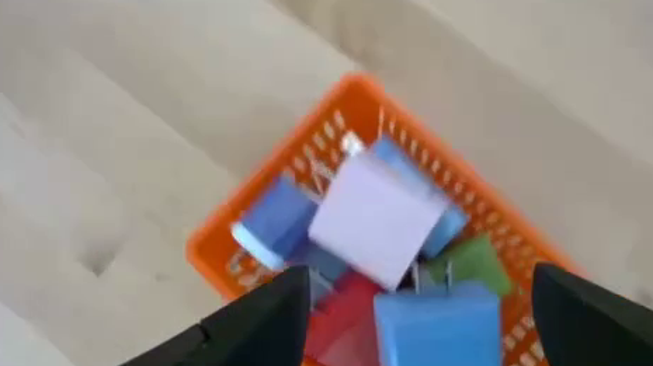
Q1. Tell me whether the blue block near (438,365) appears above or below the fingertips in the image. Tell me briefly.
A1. In the image, the blue block near (438,365) is below the fingertips.

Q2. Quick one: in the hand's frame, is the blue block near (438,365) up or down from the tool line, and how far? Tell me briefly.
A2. Move the gripper 5.6 cm down.

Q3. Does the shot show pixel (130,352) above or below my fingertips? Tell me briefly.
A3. Pixel (130,352) appears below the fingertips in the shot.

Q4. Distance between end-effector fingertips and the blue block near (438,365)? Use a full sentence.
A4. The distance from the fingertips to the blue block near (438,365) is 6.9 cm.

